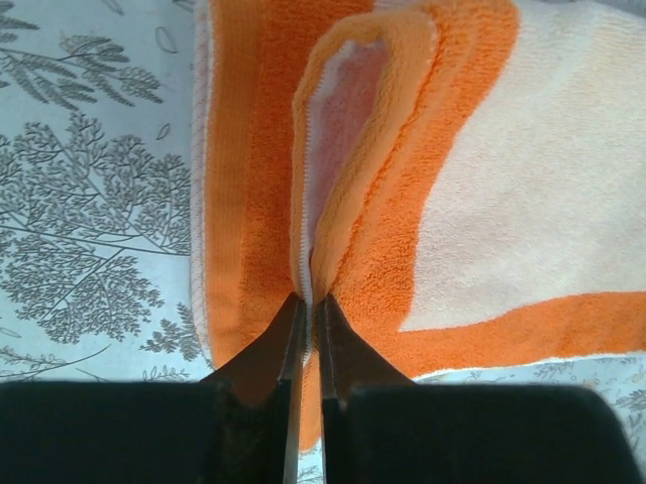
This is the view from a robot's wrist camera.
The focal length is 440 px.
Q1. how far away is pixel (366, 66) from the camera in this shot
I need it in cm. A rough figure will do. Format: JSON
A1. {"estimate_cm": 14}

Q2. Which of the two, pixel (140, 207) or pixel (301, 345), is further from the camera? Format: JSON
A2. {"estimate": "pixel (140, 207)"}

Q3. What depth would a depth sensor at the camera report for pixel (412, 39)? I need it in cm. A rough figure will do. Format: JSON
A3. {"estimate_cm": 14}

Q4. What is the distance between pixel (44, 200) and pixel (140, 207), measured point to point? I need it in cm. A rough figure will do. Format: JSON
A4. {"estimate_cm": 3}

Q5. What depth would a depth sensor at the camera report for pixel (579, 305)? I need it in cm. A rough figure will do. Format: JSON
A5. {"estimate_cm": 24}

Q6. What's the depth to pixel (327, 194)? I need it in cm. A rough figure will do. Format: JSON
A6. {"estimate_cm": 15}

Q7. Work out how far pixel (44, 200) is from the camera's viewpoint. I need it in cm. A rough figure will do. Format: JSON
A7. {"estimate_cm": 16}

